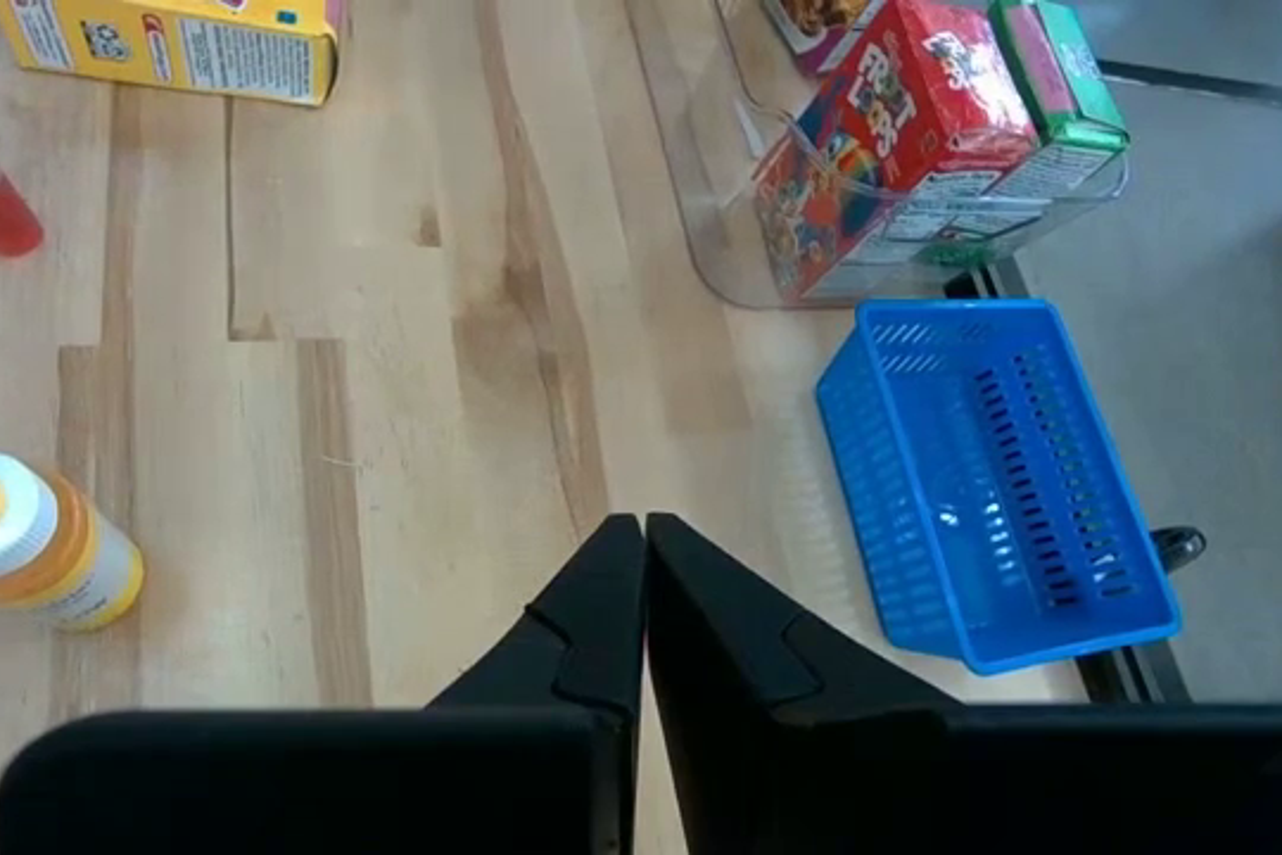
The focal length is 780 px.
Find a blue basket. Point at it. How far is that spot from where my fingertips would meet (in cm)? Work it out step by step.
Where the fingertips would meet: pixel (660, 559), depth: about 10.9 cm
Blue basket: pixel (1007, 476), depth: about 37.3 cm
Ahead = object depth - fingertip depth = 37.3 - 10.9 = 26.4 cm
Right of the fingertips: about 19.4 cm
Down from the fingertips: about 0.5 cm
Distance = sqrt(ahead^2 + right^2 + down^2) = sqrt(26.4^2 + 19.4^2 + 0.5^2) = 32.8 cm
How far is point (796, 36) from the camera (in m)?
0.450
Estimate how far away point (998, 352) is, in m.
0.374
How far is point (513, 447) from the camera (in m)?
0.319
